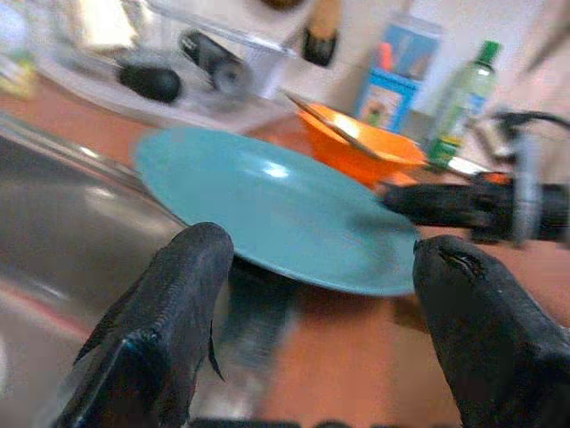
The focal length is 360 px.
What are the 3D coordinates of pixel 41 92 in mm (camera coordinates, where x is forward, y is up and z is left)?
(398, 140, 275)

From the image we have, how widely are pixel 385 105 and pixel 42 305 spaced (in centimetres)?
59.6

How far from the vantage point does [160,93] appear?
41.0cm

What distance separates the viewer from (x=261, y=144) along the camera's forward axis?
1.177ft

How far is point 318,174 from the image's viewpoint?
352 mm

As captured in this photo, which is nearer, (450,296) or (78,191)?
(450,296)

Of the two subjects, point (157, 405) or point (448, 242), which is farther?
point (448, 242)

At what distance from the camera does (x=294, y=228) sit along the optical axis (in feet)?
0.898

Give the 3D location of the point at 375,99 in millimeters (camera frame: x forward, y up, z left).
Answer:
(661, 217, -162)

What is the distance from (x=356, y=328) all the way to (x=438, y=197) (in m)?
0.133

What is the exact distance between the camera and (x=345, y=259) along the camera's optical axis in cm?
25.1

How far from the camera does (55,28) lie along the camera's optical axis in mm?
479

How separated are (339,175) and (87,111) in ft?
0.943

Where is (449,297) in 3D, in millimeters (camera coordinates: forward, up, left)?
(82, -18, -37)

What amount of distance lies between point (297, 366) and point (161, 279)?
0.419ft

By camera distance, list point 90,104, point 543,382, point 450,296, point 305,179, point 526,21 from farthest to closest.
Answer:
1. point 526,21
2. point 90,104
3. point 305,179
4. point 450,296
5. point 543,382

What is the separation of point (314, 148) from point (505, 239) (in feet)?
0.756

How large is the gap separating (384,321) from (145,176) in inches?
6.74

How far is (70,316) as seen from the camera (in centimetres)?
32.8

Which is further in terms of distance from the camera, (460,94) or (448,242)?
(460,94)

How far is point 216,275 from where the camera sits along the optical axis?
89 millimetres

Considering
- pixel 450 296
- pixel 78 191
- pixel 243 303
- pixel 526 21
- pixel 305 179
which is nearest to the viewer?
pixel 450 296

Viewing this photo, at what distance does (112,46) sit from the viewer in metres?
0.468
